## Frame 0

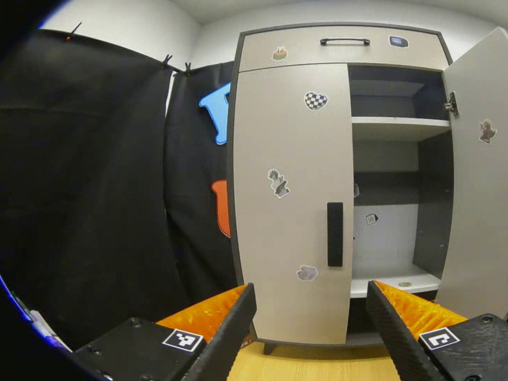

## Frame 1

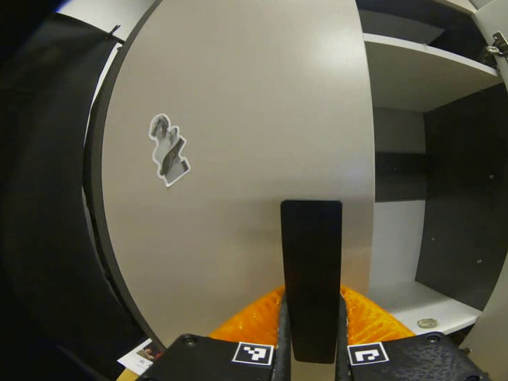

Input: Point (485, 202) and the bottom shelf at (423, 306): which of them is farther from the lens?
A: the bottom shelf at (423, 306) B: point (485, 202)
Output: A
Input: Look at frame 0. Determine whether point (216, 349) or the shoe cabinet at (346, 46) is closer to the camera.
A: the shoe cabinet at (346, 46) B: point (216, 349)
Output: B
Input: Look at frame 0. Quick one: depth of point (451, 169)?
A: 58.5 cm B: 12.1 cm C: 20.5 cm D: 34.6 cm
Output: D
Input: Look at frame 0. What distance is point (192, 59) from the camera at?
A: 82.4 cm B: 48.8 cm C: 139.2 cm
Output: C
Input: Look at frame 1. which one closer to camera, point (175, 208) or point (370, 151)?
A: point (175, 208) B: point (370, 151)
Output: B
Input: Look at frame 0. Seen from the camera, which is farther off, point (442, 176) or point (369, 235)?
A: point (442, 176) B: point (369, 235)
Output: B
